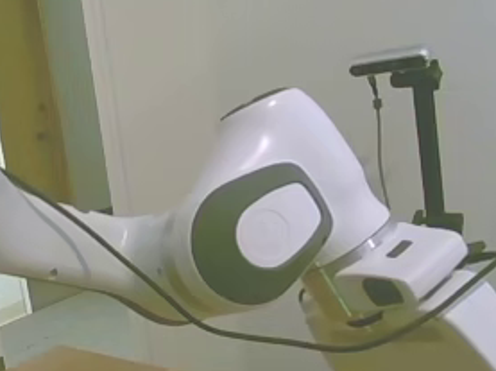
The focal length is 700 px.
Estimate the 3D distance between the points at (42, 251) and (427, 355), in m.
0.296
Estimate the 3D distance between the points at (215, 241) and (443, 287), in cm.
16.2
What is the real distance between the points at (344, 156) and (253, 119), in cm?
7.4
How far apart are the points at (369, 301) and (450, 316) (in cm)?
5.9
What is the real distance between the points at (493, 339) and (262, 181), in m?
0.187
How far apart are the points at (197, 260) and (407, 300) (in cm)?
14.7
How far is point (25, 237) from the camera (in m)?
0.509
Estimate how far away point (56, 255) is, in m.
0.525
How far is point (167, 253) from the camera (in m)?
0.491
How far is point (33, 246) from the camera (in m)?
0.514
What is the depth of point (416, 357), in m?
0.529
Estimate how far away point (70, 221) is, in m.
0.535
